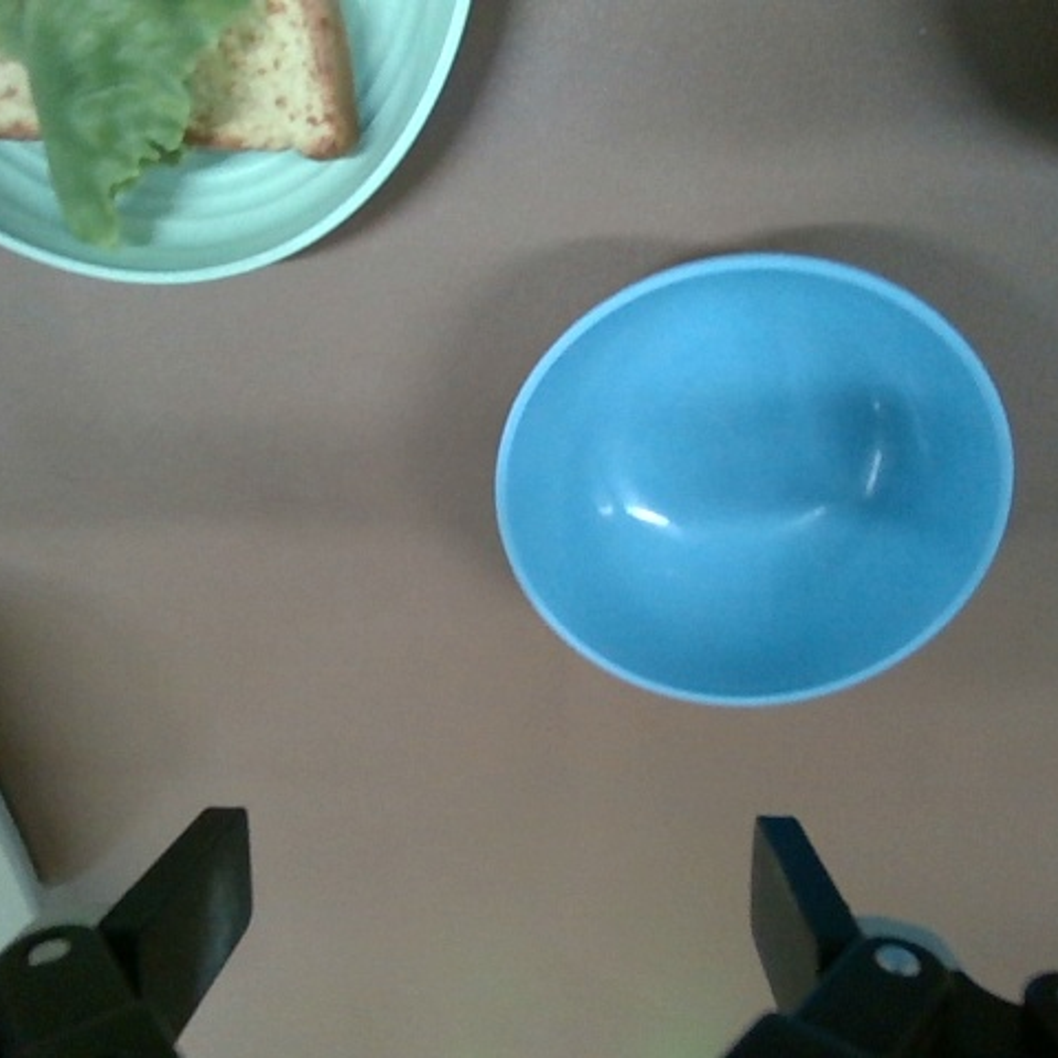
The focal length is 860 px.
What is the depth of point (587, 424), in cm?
25.6
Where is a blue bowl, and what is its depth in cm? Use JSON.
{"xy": [757, 468], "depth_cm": 27.3}
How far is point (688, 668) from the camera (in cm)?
26.8
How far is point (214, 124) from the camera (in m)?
0.220
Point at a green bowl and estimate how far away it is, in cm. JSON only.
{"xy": [219, 214], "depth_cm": 24.7}
